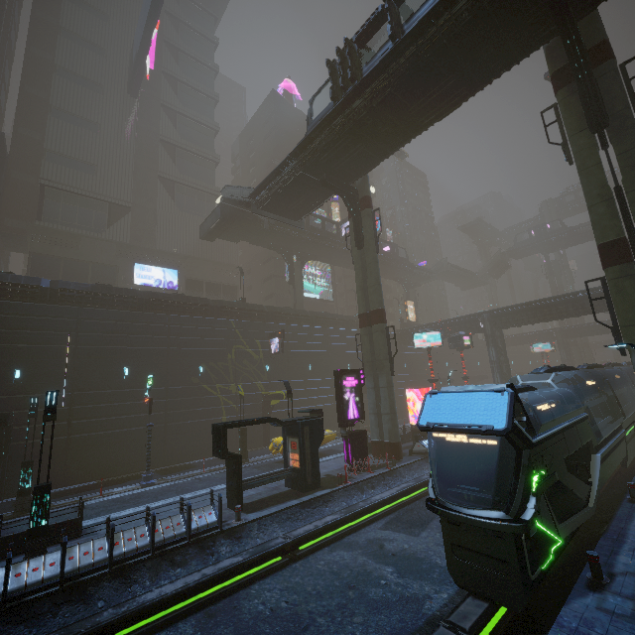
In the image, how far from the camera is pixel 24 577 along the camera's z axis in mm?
9016

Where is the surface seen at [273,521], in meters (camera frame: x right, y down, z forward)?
(-1.87, 8.62, 13.43)

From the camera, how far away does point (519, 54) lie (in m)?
15.4

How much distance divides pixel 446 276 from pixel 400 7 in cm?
5698

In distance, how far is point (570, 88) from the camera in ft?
48.9

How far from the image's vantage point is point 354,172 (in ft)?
76.1

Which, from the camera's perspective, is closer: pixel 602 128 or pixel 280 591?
pixel 280 591

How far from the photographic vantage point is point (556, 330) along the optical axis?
56.6 meters

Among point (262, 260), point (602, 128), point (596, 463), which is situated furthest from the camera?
point (262, 260)

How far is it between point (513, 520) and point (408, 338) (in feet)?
125

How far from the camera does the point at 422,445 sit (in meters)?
22.3

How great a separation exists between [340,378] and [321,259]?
97.0 feet

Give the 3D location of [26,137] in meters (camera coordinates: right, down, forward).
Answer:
(-34.77, -21.50, 37.91)

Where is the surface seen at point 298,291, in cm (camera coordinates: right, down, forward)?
(-247, -336, 4053)

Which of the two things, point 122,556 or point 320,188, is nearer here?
point 122,556

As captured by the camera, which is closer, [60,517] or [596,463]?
[596,463]

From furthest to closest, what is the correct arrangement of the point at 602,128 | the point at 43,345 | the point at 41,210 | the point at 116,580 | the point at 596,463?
the point at 41,210 > the point at 43,345 > the point at 602,128 > the point at 596,463 > the point at 116,580

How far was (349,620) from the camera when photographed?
8.57 metres

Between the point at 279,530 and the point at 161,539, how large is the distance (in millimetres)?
4559

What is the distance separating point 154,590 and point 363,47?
2591 cm

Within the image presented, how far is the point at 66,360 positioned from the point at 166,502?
40.2ft

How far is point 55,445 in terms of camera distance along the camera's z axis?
67.1 feet

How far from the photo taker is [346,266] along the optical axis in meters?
49.9
